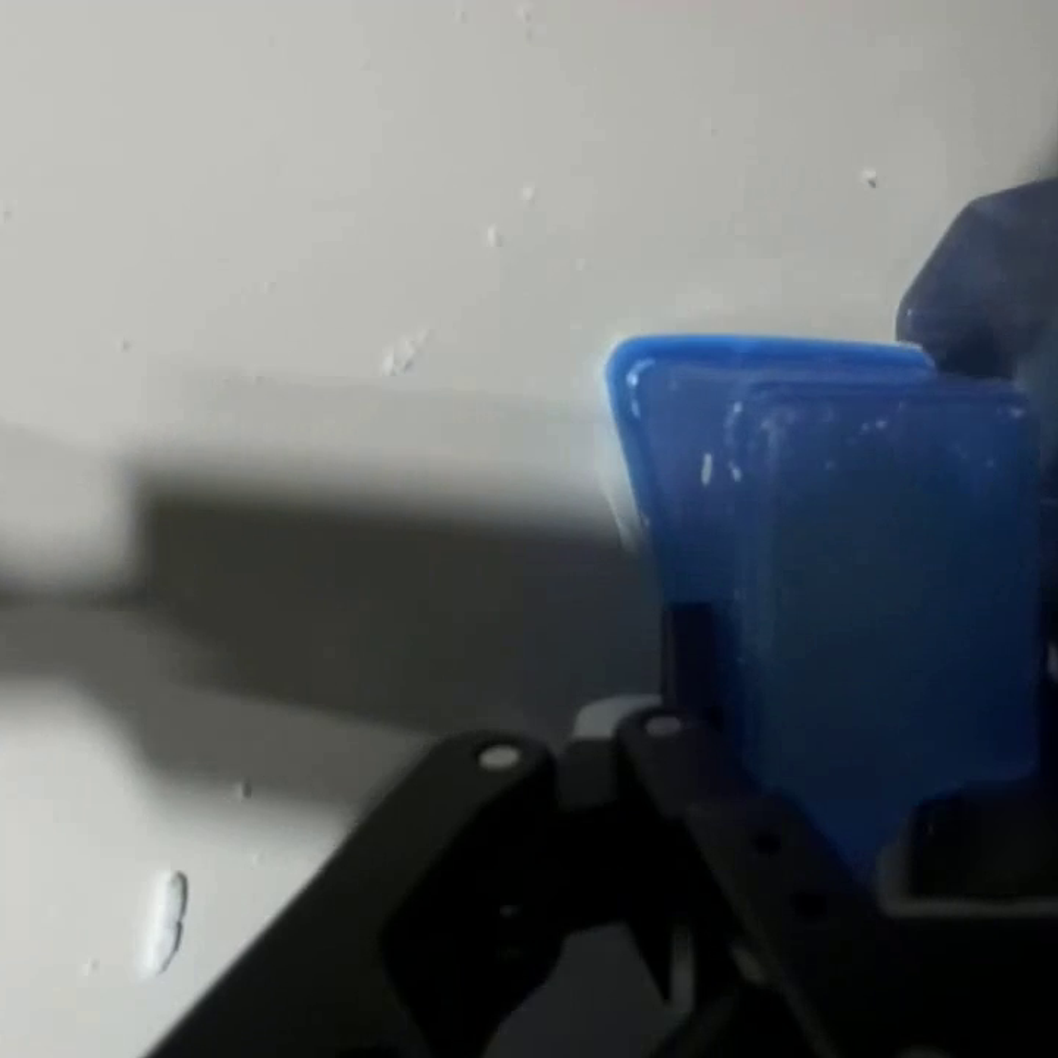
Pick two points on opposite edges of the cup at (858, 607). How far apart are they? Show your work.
Real size ≈ 5.4 cm
Edge pixels: (668, 611), (1039, 604)
Apparent size = √((1039 − 668)² + (611 − 604)²) = 371 px
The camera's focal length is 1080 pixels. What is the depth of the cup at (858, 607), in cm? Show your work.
Distance from the camera = focal length × real size / apparent size = 1080 × 5.4 / 371 = 15.7 cm
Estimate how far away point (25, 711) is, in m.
0.13
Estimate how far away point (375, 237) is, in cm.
14.9
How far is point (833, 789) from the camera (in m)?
0.15
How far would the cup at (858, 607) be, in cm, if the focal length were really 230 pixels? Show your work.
Distance from the camera = focal length × real size / apparent size = 230 × 5.4 / 371 = 3.3 cm
